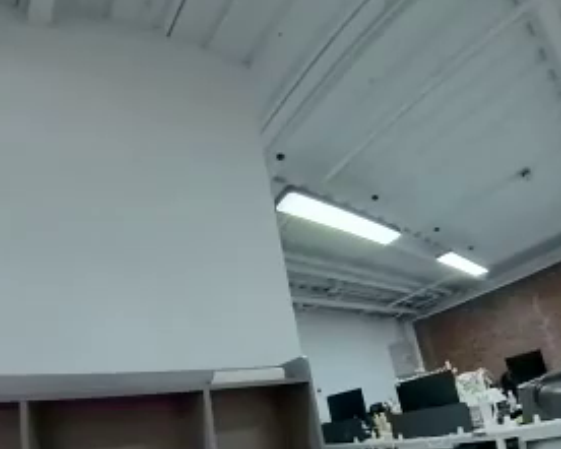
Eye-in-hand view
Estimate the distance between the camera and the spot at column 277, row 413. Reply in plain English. 2.1 ft, roughly.
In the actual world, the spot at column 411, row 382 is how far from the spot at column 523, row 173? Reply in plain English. 7.6 ft or so.
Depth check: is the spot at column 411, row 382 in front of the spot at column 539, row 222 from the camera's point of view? Yes.
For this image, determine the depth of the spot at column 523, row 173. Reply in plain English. About 8.6 ft.
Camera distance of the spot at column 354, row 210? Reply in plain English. 7.2 ft, roughly.
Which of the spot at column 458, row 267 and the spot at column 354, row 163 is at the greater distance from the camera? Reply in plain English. The spot at column 458, row 267 is further away.
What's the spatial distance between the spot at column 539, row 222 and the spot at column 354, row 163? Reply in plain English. About 9.5 ft, straight-line.
